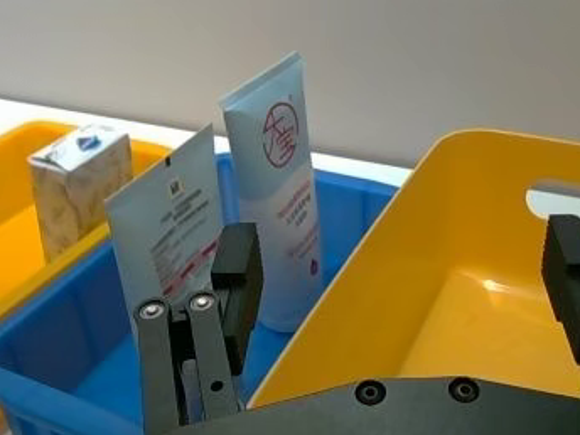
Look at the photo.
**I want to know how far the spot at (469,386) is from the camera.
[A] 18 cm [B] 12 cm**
B

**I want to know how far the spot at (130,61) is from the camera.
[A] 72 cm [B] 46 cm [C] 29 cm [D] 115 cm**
A

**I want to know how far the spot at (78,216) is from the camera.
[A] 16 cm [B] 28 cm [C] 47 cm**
C

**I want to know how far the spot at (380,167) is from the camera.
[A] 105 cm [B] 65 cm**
B

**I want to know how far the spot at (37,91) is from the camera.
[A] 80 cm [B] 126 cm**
A

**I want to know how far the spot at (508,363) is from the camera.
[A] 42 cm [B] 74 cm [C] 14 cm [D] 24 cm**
A

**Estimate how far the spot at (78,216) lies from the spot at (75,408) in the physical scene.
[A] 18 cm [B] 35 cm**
A

